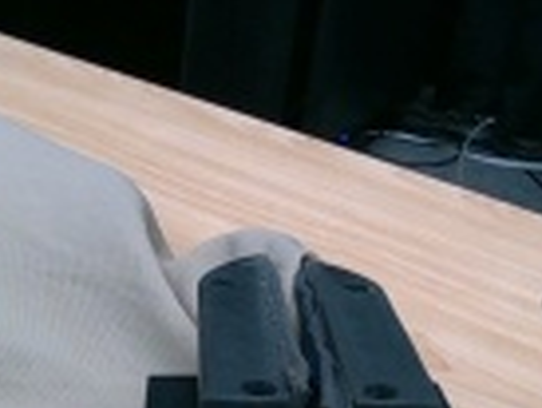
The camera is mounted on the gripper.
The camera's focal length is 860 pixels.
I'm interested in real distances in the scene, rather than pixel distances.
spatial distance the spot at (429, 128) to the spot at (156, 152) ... 174.1 centimetres.
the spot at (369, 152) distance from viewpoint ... 209.6 centimetres.
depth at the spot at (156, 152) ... 56.2 centimetres.
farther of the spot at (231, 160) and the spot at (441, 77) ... The spot at (441, 77).
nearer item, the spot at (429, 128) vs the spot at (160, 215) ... The spot at (160, 215).
